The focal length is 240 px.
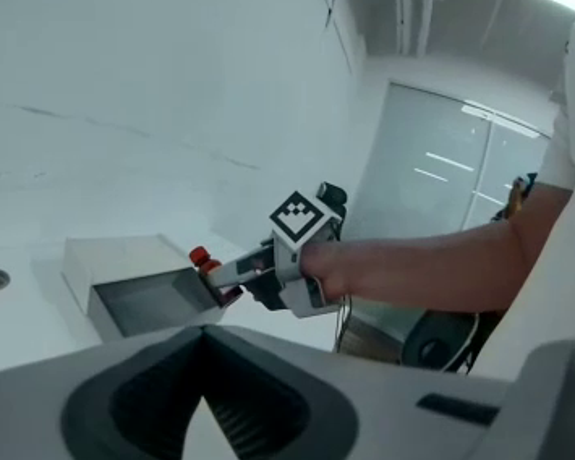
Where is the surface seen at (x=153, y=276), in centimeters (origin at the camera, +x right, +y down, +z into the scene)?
(-24.2, 9.2, 40.4)

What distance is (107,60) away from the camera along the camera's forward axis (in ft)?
1.113

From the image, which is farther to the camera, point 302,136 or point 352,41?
point 352,41

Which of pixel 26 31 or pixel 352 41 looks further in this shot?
pixel 352 41

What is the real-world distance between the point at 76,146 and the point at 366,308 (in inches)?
98.89

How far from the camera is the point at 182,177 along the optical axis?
688mm

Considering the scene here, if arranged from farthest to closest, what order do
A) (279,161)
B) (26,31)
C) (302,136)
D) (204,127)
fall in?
1. (302,136)
2. (279,161)
3. (204,127)
4. (26,31)

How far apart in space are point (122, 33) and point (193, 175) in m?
0.464

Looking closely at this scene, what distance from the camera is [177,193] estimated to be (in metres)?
0.695

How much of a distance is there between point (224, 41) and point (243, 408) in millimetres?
837

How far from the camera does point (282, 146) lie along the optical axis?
3.943 ft

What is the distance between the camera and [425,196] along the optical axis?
2.152m

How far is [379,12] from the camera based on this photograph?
1.910 meters

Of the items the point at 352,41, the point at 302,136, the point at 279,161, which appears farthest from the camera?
the point at 352,41

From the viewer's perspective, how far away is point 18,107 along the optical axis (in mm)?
220

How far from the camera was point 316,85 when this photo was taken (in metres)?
1.283

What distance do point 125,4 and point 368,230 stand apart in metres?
2.312

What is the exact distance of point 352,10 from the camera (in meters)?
1.405

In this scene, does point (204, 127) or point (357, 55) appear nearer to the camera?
point (204, 127)

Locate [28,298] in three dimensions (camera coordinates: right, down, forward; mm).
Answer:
(-398, 127, 242)

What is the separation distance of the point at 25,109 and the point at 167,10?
0.409 m

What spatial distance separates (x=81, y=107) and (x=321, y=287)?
54.5 centimetres

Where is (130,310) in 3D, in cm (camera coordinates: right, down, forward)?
(-22.4, 12.8, 30.6)
